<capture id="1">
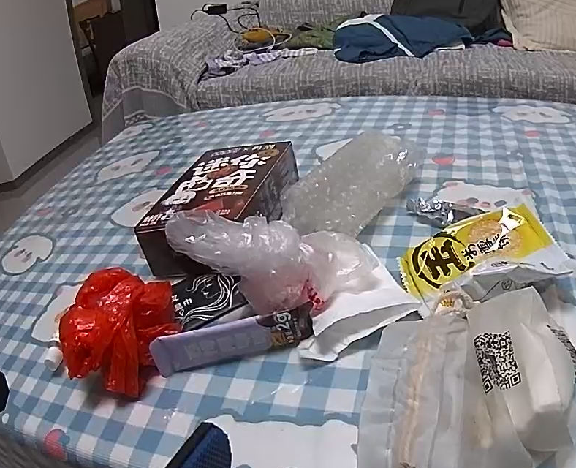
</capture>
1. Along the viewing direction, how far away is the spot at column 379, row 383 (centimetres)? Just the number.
21.7
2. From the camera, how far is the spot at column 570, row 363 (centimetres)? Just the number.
16.6
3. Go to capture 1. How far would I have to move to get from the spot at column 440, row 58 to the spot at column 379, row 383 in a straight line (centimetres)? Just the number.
107.6
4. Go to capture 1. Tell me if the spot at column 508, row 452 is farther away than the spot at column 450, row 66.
No
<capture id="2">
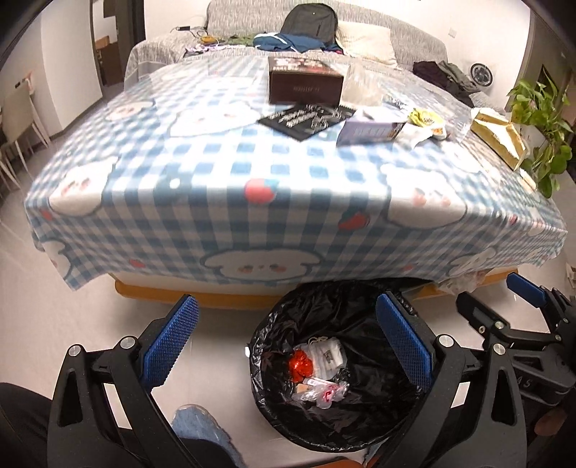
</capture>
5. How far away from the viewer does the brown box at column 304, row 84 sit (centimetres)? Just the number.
21.9
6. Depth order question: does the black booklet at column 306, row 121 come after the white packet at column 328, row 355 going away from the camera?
No
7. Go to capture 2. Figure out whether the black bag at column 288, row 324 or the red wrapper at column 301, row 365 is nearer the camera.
black bag
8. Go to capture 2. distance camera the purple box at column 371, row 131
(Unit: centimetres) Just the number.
19.6
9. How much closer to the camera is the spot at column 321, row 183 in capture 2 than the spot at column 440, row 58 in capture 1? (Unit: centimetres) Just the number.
92.5
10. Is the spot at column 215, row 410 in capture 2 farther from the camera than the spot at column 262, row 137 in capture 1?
No
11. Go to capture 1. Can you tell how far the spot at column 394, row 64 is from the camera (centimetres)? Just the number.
108.5
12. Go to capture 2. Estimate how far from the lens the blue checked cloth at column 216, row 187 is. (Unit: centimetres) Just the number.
14.9
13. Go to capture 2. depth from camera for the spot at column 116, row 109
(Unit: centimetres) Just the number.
25.2
